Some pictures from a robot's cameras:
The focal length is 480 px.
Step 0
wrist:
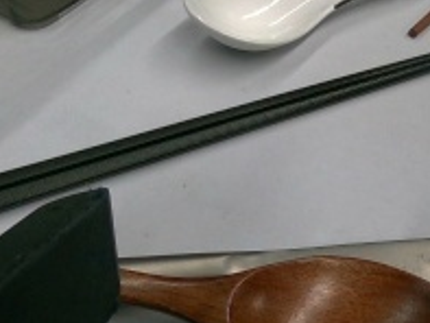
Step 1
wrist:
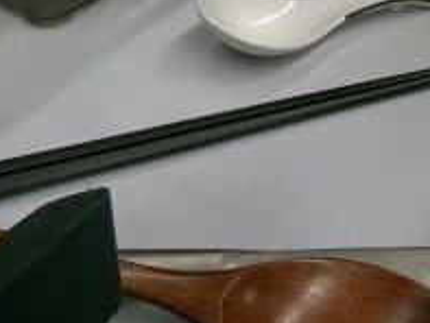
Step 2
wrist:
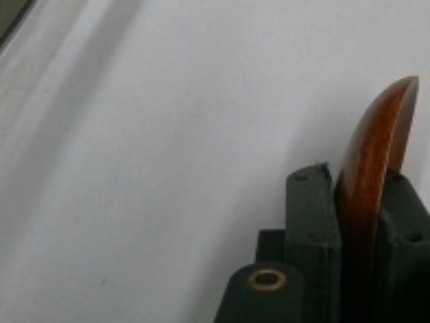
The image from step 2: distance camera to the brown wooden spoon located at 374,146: 8.6 cm
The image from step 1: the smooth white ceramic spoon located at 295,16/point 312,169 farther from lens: the smooth white ceramic spoon located at 295,16
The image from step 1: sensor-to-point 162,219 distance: 15.5 cm
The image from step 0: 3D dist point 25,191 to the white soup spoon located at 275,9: 12.4 cm
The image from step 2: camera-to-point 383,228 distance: 7.6 cm
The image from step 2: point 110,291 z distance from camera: 11.5 cm
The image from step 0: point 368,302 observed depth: 12.3 cm
